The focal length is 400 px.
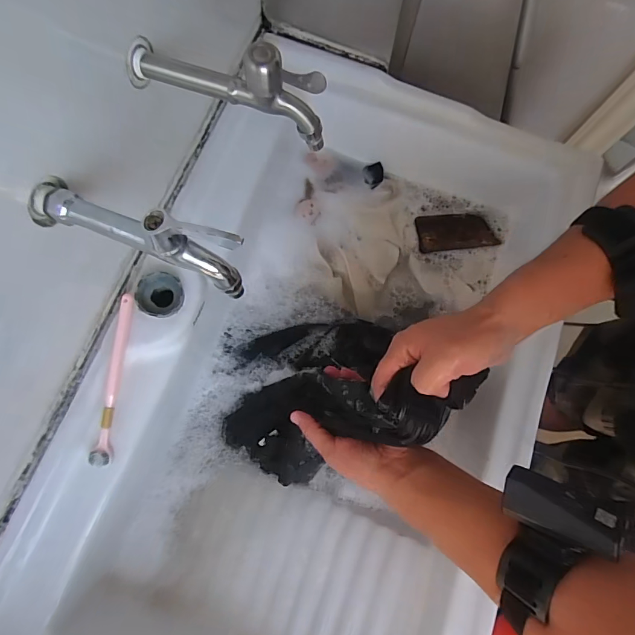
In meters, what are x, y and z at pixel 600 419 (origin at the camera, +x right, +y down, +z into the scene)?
(0.409, 0.148, 0.576)

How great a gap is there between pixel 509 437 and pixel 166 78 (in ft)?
1.705

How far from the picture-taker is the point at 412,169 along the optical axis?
2.087ft

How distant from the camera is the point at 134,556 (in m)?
0.487

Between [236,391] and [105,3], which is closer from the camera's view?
[236,391]

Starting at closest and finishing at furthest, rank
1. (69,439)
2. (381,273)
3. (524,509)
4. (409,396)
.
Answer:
(524,509) → (409,396) → (69,439) → (381,273)

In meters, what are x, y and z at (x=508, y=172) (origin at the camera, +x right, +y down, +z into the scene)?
(0.281, -0.214, 0.587)

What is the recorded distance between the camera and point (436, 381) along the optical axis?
30.2 cm

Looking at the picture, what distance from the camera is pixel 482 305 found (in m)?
0.325

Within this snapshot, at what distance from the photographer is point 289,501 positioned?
529 mm

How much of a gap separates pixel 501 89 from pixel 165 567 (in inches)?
38.07

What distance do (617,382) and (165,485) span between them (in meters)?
0.653

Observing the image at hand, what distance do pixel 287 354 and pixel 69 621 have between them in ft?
1.223

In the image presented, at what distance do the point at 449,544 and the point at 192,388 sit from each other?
0.382 meters

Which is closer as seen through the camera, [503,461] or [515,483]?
[515,483]

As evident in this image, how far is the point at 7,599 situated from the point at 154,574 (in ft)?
0.473

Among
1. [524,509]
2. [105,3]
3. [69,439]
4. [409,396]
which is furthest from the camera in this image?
[105,3]

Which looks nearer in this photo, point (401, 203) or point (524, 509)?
point (524, 509)

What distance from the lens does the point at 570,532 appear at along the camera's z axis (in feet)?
0.853

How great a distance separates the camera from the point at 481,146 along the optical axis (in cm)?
57.0

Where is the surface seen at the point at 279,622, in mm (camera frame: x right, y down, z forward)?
(-44, 358, 468)

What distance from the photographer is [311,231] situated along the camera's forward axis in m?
0.616

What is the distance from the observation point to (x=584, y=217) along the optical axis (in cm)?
33.8
